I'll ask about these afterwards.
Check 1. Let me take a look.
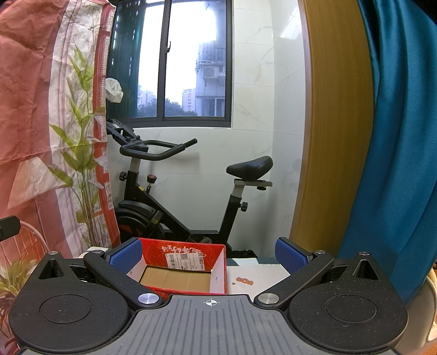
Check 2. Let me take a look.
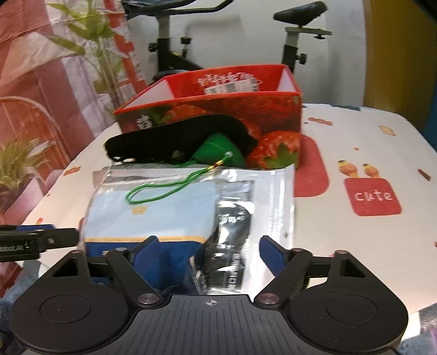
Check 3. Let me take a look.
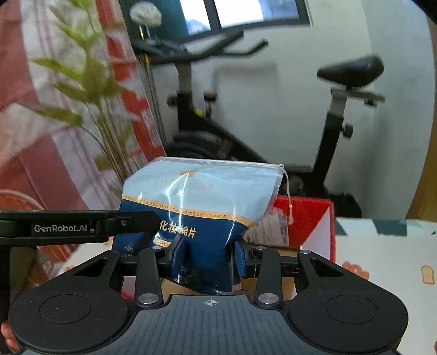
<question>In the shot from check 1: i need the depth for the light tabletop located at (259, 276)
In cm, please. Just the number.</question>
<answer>67.2</answer>
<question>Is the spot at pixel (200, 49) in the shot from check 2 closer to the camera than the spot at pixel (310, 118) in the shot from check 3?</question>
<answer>No</answer>
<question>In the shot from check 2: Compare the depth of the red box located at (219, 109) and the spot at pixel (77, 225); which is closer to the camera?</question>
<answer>red box located at (219, 109)</answer>
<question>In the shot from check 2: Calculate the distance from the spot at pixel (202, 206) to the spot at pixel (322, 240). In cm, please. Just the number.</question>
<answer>14.7</answer>
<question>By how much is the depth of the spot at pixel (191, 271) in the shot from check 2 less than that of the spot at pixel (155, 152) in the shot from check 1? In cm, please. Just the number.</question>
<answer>114.9</answer>
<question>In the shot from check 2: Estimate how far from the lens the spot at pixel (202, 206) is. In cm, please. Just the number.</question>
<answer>20.6</answer>
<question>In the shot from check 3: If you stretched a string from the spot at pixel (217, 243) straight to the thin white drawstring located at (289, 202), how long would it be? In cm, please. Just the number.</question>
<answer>20.0</answer>
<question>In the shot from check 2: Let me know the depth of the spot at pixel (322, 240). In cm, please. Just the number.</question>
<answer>21.0</answer>
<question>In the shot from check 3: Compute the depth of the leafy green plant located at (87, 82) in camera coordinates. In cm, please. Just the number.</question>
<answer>45.2</answer>
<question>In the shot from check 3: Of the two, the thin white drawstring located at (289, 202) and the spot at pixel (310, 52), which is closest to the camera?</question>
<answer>thin white drawstring located at (289, 202)</answer>
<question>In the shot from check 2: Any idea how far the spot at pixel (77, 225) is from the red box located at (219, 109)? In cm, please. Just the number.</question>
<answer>31.0</answer>
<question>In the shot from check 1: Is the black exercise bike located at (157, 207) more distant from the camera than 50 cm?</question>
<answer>Yes</answer>
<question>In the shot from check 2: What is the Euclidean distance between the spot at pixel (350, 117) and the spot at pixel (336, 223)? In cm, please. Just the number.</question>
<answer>35.2</answer>
